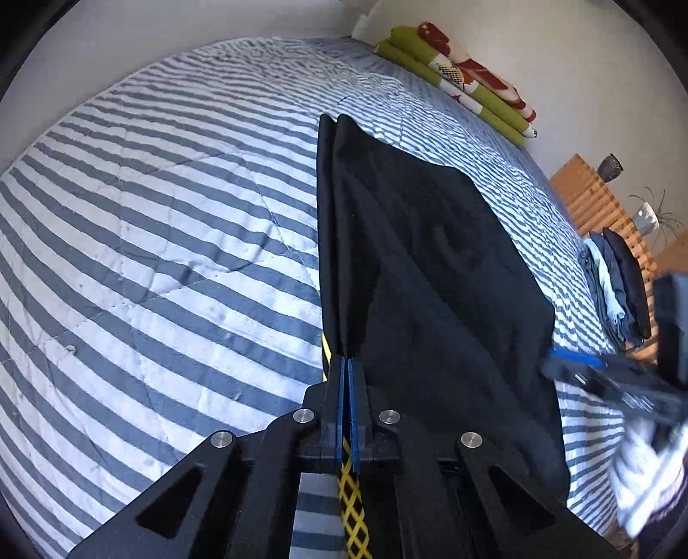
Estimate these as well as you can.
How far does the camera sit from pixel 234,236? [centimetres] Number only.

15.1

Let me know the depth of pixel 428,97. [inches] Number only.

26.6

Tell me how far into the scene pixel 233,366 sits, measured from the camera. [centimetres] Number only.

11.5

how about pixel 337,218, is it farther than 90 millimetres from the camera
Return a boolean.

true

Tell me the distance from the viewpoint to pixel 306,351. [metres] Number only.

0.134

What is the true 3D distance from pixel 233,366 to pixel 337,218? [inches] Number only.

4.6

